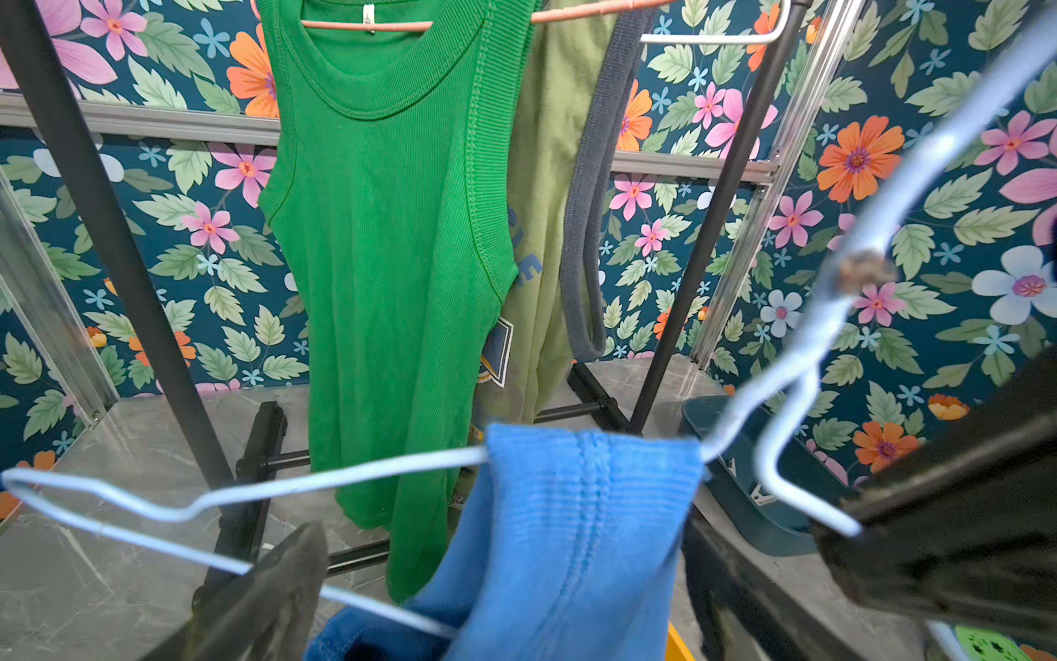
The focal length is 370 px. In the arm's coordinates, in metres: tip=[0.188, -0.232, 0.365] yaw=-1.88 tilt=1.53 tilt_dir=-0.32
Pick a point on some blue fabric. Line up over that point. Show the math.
Blue fabric: at (578, 542)
Where the gripper would land: (511, 541)
Offset right in the image ≈ 0.012 m
Offset up in the image ≈ -0.009 m
Image right, in the arm's axes = (cos(yaw), sin(yaw)) = (cos(-1.88), sin(-1.88)) = (-0.304, -0.953)
Image up, in the arm's axes = (-sin(yaw), cos(yaw)) = (0.953, -0.304)
Move = offset right × image right + offset up × image up = 0.012 × (-0.304, -0.953) + (-0.009) × (0.953, -0.304) = (-0.012, -0.009) m
Goal = tip + move = (0.188, -0.232) + (-0.012, -0.009) = (0.176, -0.241) m
Distance to move = √((-0.012)² + (-0.009)²) = 0.015 m
Already lined up (within 0.02 m)? 0.015 < 0.02, so yes
